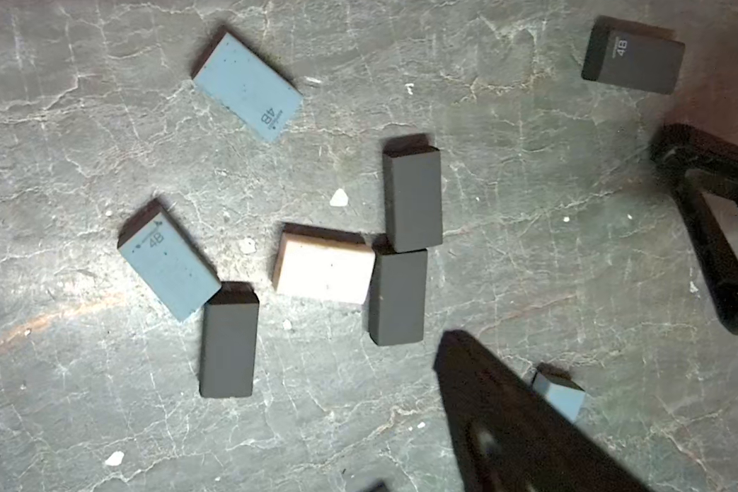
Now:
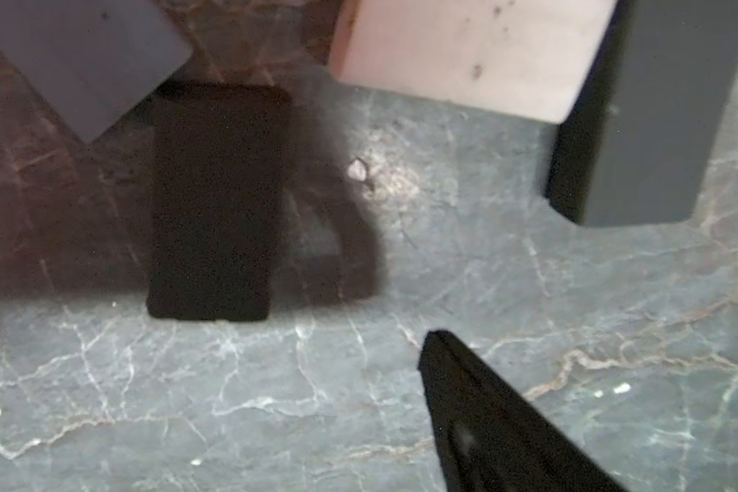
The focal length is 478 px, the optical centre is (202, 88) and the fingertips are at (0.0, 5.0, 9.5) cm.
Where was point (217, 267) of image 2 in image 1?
[230, 372]
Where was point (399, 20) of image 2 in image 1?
[298, 270]
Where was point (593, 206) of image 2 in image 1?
[381, 336]
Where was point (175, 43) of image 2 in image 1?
[214, 283]
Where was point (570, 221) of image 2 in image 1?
[375, 343]
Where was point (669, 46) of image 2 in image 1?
[397, 273]
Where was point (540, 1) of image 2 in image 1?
[347, 260]
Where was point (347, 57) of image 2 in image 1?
[279, 283]
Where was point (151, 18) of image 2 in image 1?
[206, 274]
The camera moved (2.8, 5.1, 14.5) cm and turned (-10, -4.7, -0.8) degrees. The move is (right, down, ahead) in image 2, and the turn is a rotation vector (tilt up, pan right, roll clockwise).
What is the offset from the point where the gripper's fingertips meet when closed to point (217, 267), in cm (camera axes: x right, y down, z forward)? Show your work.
In image 1: (230, 372)
Lens distortion: small
Without the rotation = (230, 372) rotated by (10, 4.7, 0.8) degrees = (263, 271)
Disparity in x = 263 - 217 = 46 px
Pixels from centre = 263 - 202 = 61 px
Depth = (focal length * move right - pixels from centre * move ahead) / disparity = (478 * 2.8 - 61 * 14.5) / 46 = (1338.4 - 884.5) / 46 = 453.9 / 46 = 9.9 cm
Right of the camera: about 0.3 cm
Down from the camera: about 3.5 cm
Offset = (right, down, depth) - fingertips = (0.3, 3.5, 9.9) - (0.0, 5.0, 9.5) = (0.3, -1.5, 0.4) cm
Between the fingers? maybe
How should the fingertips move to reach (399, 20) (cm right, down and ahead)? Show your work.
In image 1: (298, 270)
Lens distortion: small, but non-square pixels can throw off triangulation
Depth: about 8.1 cm
Right of the camera = (x - centre x) * depth / focal length = (399 - 202) * 8.1 / 478 = 3.3 cm
Down from the camera = (y - centre y) * depth / focal length = (20 - 88) * 8.1 / 478 = -1.2 cm
Offset = (right, down, depth) - fingertips = (3.3, -1.2, 8.1) - (0.0, 5.0, 9.5) = (3.3, -6.2, -1.4) cm
Between the fingers? no
